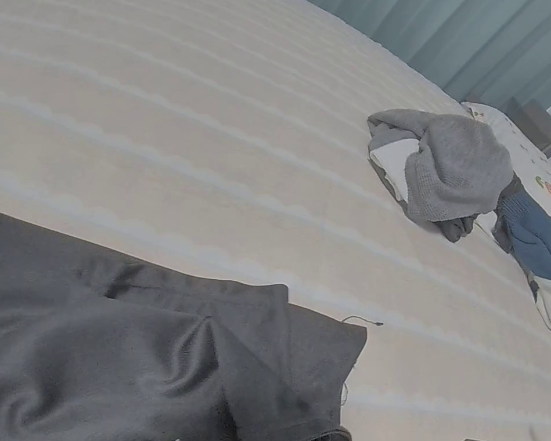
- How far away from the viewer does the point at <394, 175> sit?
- Around 37.3 cm.
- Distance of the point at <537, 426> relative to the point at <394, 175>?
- Around 39.9 cm.
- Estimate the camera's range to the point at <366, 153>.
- Around 41.7 cm.
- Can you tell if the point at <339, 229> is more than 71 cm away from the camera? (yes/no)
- No.
